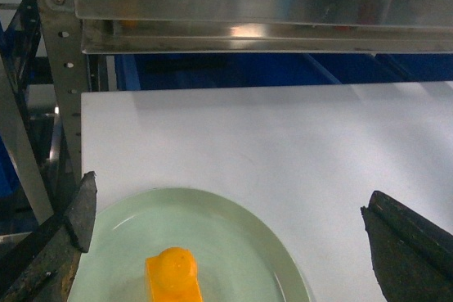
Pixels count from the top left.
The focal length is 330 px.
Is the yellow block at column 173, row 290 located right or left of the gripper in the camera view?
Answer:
left
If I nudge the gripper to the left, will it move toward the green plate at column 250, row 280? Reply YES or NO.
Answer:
NO
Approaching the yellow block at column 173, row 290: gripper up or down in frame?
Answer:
down
